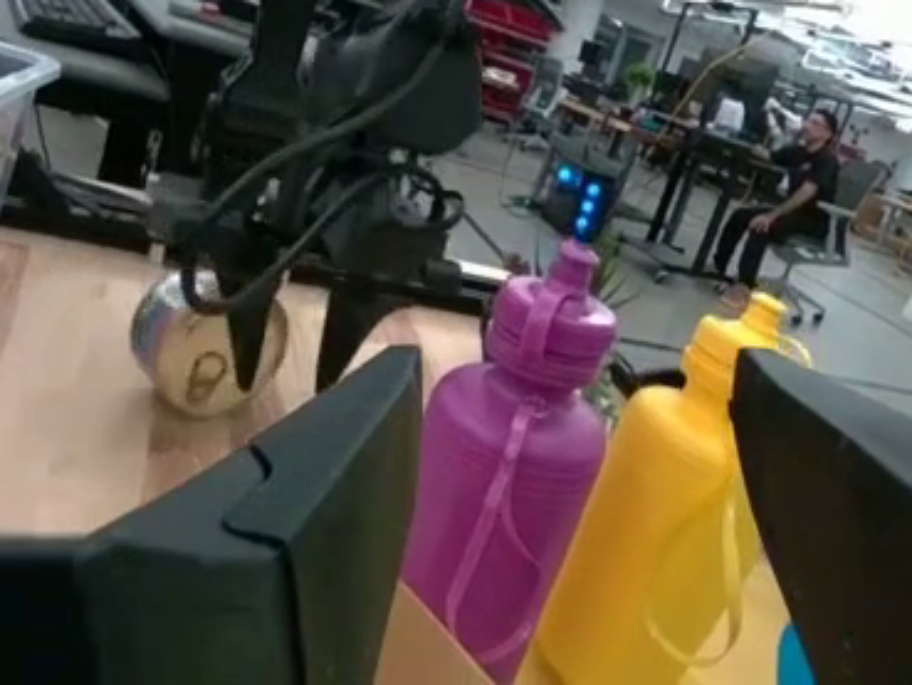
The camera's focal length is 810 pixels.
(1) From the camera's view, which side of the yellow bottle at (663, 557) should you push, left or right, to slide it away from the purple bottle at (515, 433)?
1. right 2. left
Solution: 2. left
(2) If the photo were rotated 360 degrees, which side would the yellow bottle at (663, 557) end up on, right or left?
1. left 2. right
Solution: 2. right
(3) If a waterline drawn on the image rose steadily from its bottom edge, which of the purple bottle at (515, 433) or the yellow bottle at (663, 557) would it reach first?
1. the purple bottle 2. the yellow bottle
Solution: 2. the yellow bottle
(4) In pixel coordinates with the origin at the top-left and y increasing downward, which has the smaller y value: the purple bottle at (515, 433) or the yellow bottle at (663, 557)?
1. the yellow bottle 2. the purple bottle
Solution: 2. the purple bottle
